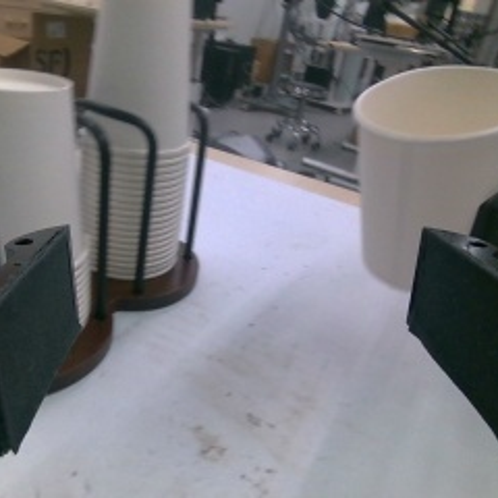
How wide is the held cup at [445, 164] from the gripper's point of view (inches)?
2.5
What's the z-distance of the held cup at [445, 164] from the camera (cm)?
18.1
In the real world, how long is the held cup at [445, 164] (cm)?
10.3
